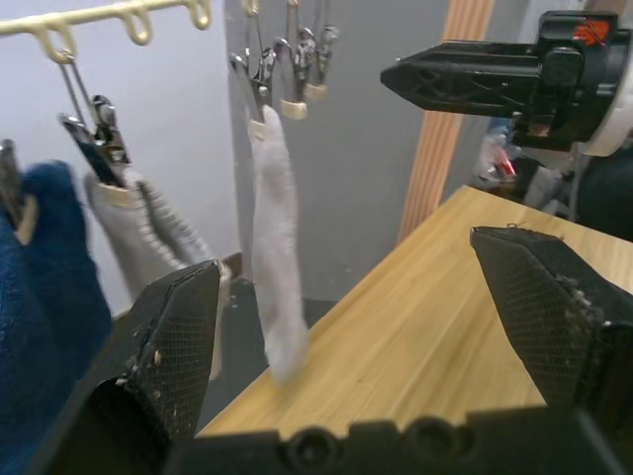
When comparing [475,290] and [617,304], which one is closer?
[617,304]

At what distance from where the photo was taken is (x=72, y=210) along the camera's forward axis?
0.664ft

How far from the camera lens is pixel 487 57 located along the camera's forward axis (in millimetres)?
178

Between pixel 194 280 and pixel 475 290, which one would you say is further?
pixel 475 290

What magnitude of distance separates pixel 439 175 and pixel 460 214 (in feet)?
0.203

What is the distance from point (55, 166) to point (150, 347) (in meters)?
0.175

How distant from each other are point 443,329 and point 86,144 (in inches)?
12.24

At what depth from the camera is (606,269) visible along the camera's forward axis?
1.530 feet

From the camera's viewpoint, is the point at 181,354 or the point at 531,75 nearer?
the point at 181,354

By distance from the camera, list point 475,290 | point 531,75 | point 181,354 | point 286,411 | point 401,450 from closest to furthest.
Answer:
point 401,450
point 181,354
point 531,75
point 286,411
point 475,290

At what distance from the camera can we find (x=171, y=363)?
2.78 inches

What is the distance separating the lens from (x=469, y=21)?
427 millimetres

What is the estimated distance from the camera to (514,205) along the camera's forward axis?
56.9 centimetres

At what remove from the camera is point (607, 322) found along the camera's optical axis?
6.0 cm

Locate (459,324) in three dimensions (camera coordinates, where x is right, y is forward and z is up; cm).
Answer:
(13.1, 36.4, -8.1)

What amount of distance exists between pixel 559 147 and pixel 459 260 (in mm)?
267

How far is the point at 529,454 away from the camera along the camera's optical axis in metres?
0.050

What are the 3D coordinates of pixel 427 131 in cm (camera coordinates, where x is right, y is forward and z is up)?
(13.9, 49.8, 13.5)

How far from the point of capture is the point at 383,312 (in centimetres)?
36.3

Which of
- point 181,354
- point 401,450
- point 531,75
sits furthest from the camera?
point 531,75

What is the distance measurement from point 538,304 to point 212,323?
72 millimetres

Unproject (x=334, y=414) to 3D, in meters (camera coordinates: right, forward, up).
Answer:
(0.012, 0.281, -0.128)

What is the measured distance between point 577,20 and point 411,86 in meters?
0.072
